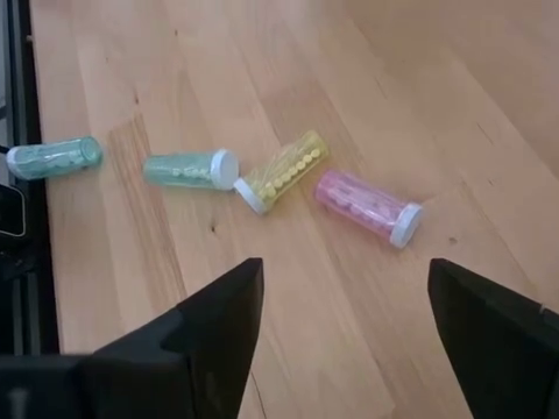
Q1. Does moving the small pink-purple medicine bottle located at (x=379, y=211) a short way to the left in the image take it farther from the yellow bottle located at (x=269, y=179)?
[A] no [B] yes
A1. A

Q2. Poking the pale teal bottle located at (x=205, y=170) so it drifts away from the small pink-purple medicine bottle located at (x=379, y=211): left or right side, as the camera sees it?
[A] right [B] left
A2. A

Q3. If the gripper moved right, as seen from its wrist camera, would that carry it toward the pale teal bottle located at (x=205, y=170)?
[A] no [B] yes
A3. A

